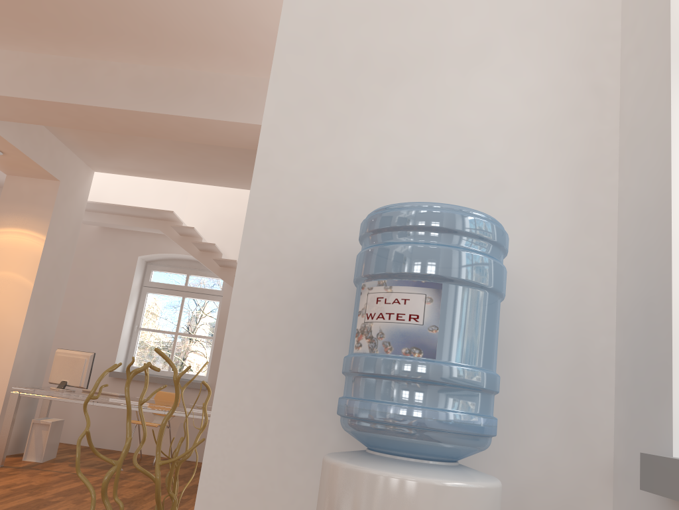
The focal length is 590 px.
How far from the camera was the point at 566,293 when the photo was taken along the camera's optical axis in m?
1.72

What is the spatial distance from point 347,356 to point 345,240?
0.48 metres

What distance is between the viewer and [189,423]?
7.84 meters

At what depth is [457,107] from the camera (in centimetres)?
187

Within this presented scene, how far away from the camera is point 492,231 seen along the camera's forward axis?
1.36m

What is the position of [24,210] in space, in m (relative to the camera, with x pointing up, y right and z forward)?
(0.49, -3.52, 6.56)

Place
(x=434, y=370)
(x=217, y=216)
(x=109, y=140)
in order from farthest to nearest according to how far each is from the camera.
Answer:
(x=217, y=216), (x=109, y=140), (x=434, y=370)

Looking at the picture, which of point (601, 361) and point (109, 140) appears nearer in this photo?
point (601, 361)

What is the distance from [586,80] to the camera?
189 centimetres

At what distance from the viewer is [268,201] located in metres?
1.81

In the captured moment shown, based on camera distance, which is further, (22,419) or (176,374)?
(22,419)

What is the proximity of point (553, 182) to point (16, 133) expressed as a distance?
5.56m

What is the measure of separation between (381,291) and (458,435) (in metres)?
0.35

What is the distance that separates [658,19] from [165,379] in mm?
7406

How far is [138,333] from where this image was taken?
8.46m

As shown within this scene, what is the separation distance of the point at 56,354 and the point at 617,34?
6192 mm

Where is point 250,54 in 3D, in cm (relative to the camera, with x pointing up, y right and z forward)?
(148, -66, 434)

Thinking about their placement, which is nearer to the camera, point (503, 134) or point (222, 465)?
point (222, 465)

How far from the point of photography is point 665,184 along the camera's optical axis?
1509 millimetres

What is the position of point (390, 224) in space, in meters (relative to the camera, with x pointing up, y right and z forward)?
(0.07, 0.12, 1.36)

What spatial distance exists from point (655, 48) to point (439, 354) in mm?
1120

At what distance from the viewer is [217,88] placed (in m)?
4.63

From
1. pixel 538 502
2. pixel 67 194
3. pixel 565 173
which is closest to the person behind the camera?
pixel 538 502
